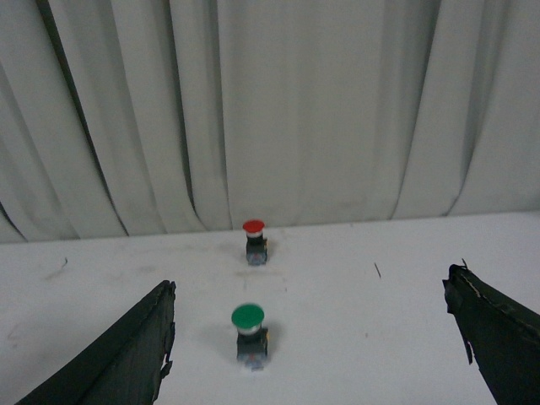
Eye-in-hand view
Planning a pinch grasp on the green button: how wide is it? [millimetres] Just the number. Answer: 35
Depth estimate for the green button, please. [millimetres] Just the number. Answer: 381
